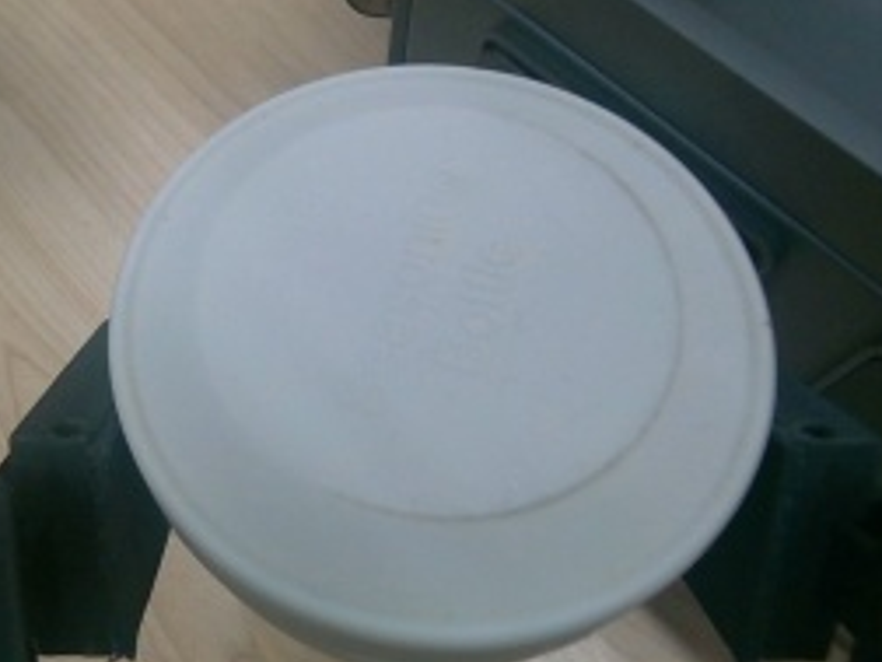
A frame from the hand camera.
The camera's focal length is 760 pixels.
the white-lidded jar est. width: 6 cm
